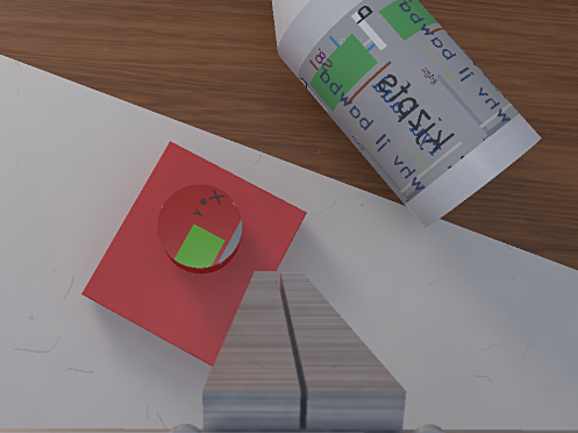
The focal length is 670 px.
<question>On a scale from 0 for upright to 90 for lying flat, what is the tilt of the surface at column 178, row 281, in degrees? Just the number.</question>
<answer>90</answer>
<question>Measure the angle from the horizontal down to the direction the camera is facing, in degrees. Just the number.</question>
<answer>77</answer>
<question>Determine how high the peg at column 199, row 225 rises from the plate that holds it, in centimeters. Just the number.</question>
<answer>2</answer>
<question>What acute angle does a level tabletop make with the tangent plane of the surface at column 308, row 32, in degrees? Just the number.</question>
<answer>49</answer>
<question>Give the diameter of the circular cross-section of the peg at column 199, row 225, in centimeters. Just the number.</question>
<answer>4</answer>
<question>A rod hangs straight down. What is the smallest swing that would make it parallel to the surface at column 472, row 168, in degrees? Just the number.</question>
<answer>68</answer>
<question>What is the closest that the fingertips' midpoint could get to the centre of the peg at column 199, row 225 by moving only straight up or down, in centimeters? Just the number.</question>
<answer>5</answer>
